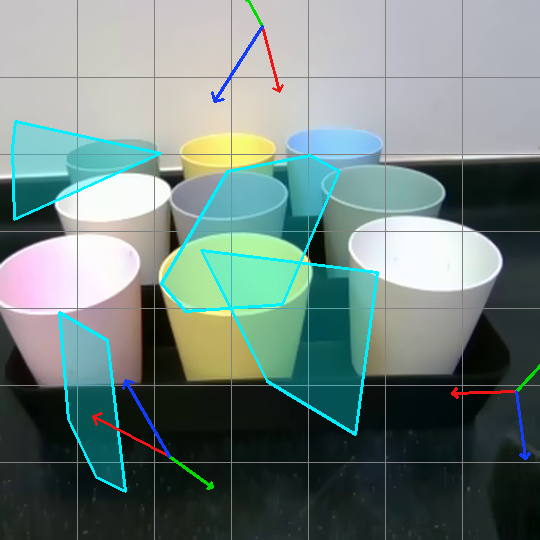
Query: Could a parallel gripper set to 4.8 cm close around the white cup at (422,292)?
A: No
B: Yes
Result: A: No
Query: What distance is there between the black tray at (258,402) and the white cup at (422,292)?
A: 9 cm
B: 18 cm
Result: A: 9 cm
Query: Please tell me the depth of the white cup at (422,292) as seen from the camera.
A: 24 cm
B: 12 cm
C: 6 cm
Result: A: 24 cm
